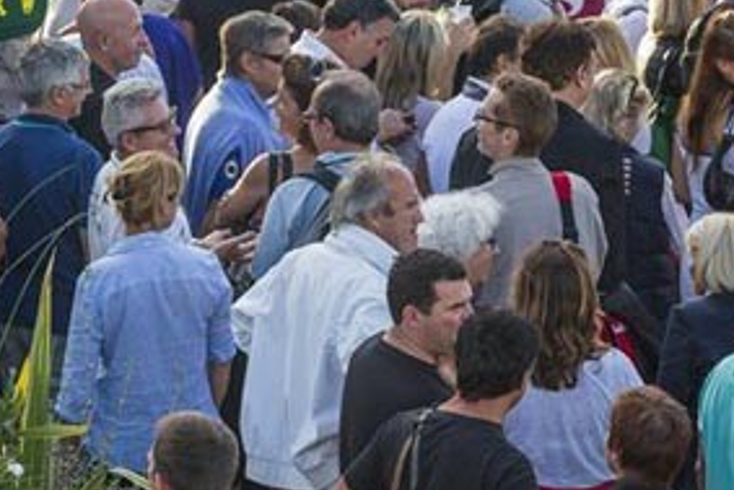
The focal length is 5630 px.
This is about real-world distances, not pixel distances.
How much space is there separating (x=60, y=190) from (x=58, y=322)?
46 centimetres

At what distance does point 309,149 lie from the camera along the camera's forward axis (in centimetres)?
1685

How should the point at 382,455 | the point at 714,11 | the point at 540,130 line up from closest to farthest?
1. the point at 382,455
2. the point at 540,130
3. the point at 714,11

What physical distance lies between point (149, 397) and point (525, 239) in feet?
4.63

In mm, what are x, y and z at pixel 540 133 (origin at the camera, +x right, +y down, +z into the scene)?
(503, -323, 16309)

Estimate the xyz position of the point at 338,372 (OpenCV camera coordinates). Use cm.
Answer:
(-8, 33, 1485)

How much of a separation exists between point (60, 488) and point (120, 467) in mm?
1015

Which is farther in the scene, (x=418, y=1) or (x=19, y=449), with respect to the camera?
(x=418, y=1)

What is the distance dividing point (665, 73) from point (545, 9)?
0.79 m

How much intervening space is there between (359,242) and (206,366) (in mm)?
871

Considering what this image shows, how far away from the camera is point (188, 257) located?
609 inches

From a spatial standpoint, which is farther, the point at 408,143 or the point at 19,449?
the point at 408,143

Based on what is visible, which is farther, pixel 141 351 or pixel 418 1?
pixel 418 1

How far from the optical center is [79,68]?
17356mm

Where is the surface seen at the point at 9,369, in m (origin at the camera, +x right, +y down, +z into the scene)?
(-1.06, 0.37, 16.73)

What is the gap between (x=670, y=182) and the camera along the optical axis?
18.9 metres

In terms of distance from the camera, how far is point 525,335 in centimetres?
1300

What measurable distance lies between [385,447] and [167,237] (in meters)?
2.49

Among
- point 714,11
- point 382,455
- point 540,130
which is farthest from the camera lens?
point 714,11

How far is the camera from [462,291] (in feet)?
45.1

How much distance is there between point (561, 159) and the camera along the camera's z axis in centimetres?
1718

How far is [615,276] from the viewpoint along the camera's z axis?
55.6ft

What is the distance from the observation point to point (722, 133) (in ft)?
61.9
